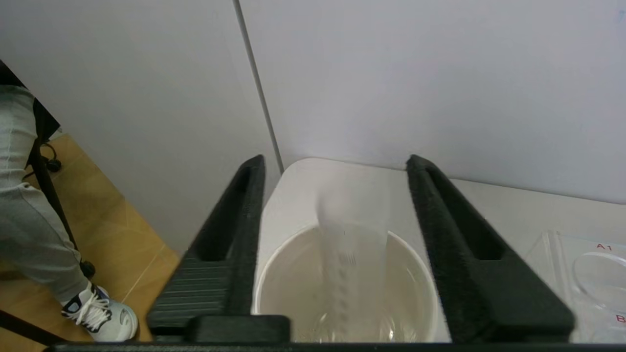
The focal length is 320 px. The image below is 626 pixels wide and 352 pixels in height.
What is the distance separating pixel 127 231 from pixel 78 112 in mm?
945

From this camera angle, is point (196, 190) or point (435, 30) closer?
point (435, 30)

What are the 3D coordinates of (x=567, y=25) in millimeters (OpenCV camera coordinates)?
(152, -87, 184)

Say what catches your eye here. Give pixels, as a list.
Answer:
- empty clear tube (352, 273)

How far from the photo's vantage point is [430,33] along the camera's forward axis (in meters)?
0.213

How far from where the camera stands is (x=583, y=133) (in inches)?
8.94

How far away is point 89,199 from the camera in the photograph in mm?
1454

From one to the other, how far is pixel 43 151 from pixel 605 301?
2.294m

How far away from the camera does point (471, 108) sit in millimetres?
243

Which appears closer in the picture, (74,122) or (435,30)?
(435,30)

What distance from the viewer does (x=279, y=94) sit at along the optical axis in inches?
11.86

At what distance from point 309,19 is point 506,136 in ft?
0.588

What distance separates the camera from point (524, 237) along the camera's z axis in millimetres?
244

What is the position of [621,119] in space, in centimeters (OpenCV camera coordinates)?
(21.1, -3.7, 21.2)

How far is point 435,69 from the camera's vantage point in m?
0.231

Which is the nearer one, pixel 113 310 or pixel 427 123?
pixel 427 123

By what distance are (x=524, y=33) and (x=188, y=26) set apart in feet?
0.863

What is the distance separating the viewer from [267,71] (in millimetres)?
286
